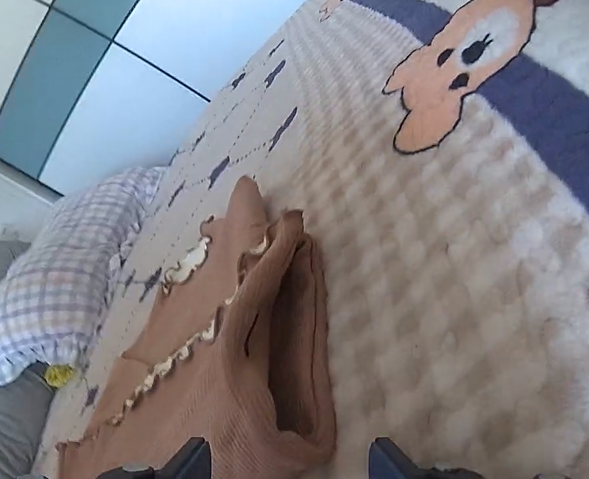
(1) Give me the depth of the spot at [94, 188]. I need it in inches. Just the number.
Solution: 52.1
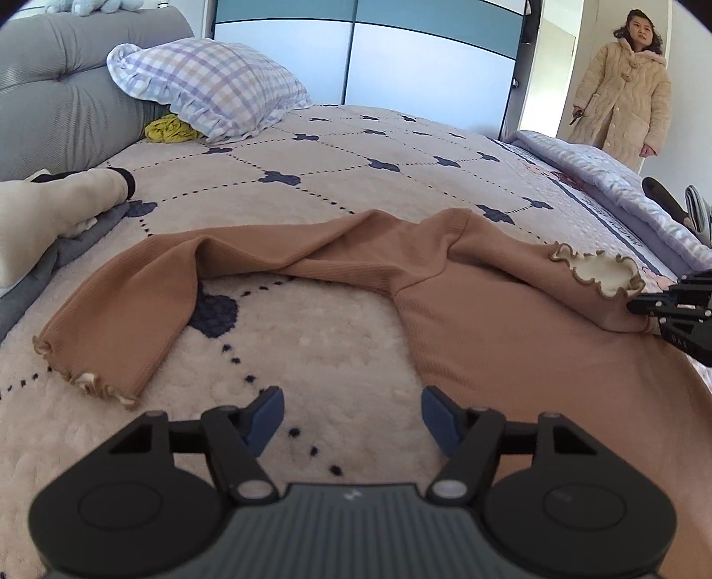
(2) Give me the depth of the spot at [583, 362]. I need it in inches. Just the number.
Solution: 8.1
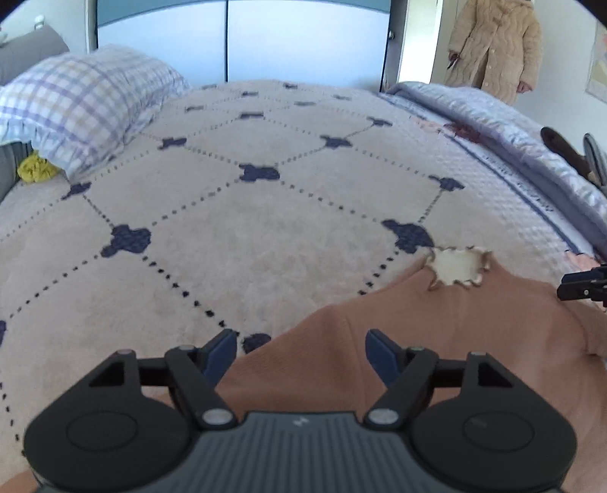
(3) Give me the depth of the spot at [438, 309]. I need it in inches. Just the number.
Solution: 8.4
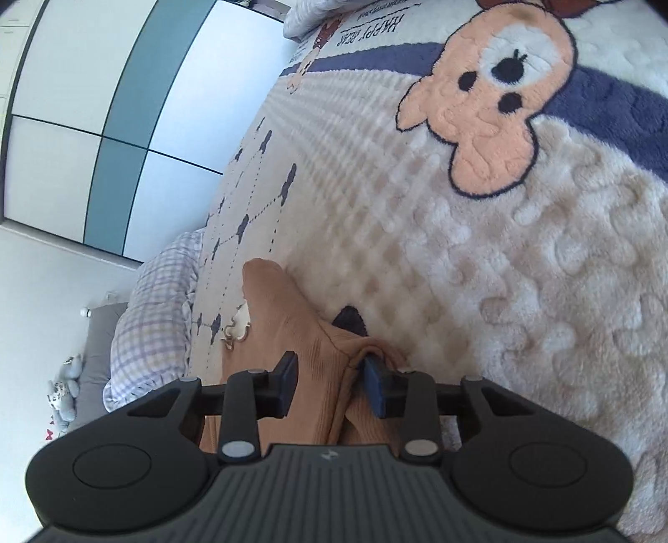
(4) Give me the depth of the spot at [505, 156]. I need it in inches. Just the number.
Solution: 4.4
